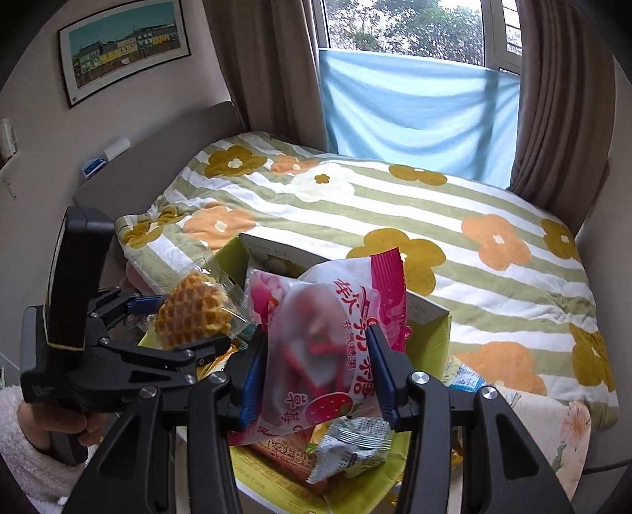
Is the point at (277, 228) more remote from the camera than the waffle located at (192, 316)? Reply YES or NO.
YES

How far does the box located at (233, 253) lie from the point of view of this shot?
34.5 cm

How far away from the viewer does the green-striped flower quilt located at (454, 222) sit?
74.3 cm

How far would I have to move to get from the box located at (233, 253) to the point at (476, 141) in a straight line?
132.0 cm

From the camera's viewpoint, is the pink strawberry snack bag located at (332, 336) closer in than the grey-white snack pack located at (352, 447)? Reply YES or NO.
YES

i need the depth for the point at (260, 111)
123.1 cm

